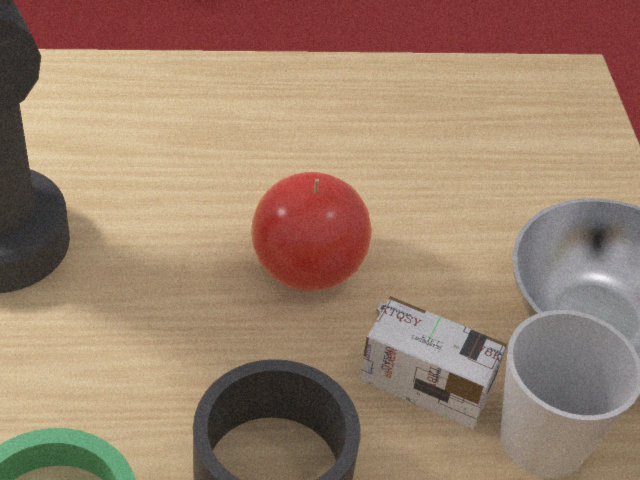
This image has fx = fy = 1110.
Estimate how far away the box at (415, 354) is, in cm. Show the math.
Real span: about 7.9 cm
Opposite edges: (368, 334), (492, 387)
Apparent span = sqrt((492 - 368)^2 + (387 - 334)^2) = 135 px
Distance from the camera = focal length * real span / apparent span = 1110 * 7.9 / 135 = 65.0 cm
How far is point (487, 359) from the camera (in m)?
0.65
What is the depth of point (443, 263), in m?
0.76
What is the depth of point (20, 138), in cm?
66.8
